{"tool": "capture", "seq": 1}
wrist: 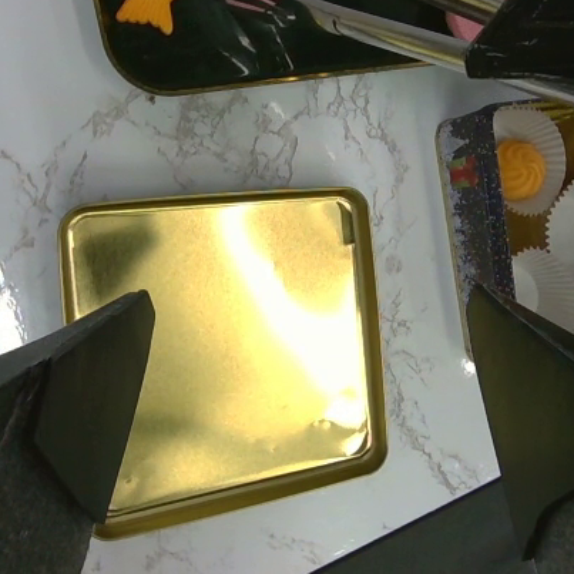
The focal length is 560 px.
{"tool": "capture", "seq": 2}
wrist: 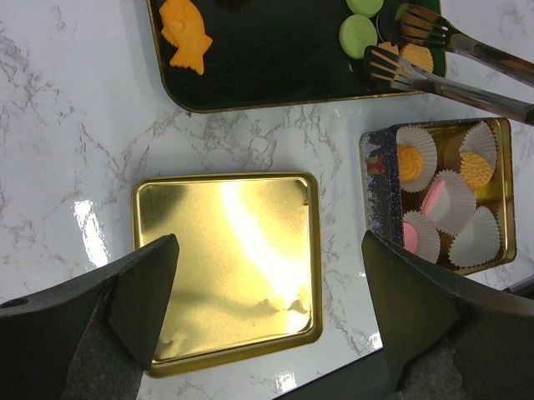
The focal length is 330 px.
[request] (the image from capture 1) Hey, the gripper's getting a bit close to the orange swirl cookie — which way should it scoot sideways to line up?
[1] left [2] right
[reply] [2] right
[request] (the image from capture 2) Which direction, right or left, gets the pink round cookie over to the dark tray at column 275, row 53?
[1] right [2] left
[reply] [2] left
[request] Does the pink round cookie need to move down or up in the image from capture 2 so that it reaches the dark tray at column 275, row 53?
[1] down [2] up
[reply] [2] up
